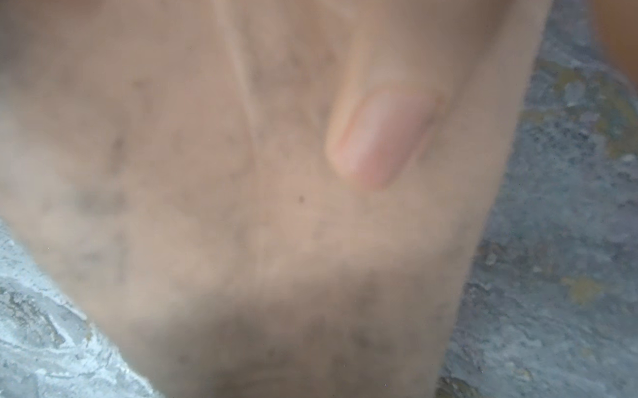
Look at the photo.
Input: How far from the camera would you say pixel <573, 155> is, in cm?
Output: 9.7 centimetres
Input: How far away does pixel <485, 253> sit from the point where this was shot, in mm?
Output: 103 millimetres
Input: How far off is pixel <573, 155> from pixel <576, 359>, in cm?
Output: 5.6 centimetres
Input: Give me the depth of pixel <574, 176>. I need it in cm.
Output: 9.7 centimetres
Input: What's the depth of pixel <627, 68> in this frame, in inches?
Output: 3.6 inches
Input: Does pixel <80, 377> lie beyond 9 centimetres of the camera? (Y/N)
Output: Y
